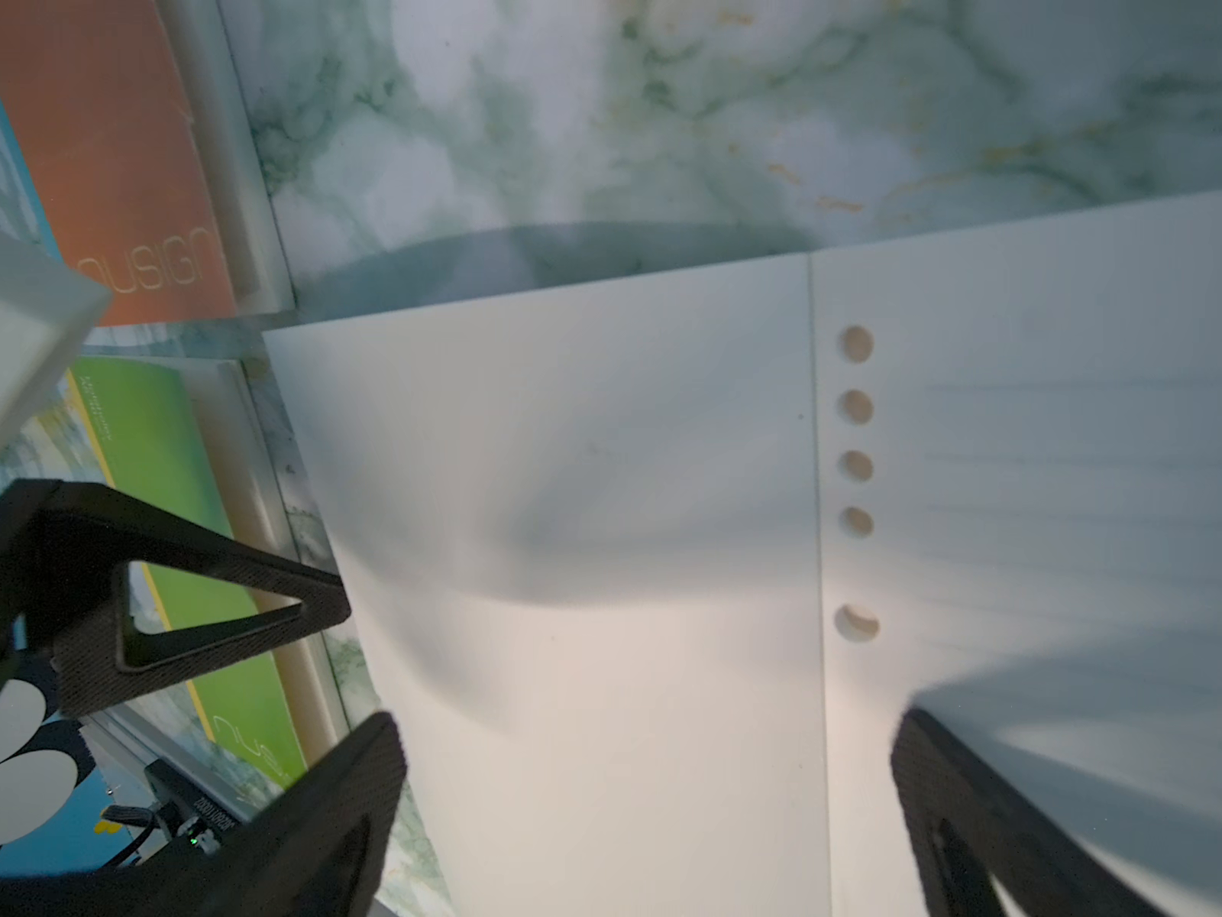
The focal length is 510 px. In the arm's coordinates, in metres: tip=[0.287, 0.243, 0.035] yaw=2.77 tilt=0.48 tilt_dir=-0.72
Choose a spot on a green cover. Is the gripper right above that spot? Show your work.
Green cover: at (135, 399)
Going straight down, the gripper lands at: (678, 655)
Gap right in the image ≈ -0.236 m
Gap up in the image ≈ 0.032 m
Image right, in the arm's axes = (cos(yaw), sin(yaw)) = (cos(2.77), sin(2.77)) = (-0.932, 0.363)
Image up, in the arm's axes = (-sin(yaw), cos(yaw)) = (-0.363, -0.932)
Move = gap right · image right + gap up · image up = -0.236 · (-0.932, 0.363) + 0.032 · (-0.363, -0.932) = (0.208, -0.115) m
Goal = tip + move = (0.287, 0.243) + (0.208, -0.115) = (0.495, 0.128) m
Length of the move = √(0.208² + (-0.115)²) = 0.238 m
Lined up (within 0.02 m)? 0.238 ≥ 0.02, so no
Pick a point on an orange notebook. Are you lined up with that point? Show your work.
Orange notebook: at (79, 59)
Going straight down, the gripper lands at: (678, 655)
Gap right in the image ≈ -0.194 m
Gap up in the image ≈ 0.134 m
Image right, in the arm's axes = (cos(yaw), sin(yaw)) = (cos(2.77), sin(2.77)) = (-0.932, 0.363)
Image up, in the arm's axes = (-sin(yaw), cos(yaw)) = (-0.363, -0.932)
Move = gap right · image right + gap up · image up = -0.194 · (-0.932, 0.363) + 0.134 · (-0.363, -0.932) = (0.132, -0.195) m
Goal = tip + move = (0.287, 0.243) + (0.132, -0.195) = (0.419, 0.048) m
Length of the move = √(0.132² + (-0.195)²) = 0.235 m
Lined up (within 0.02 m)? 0.235 ≥ 0.02, so no
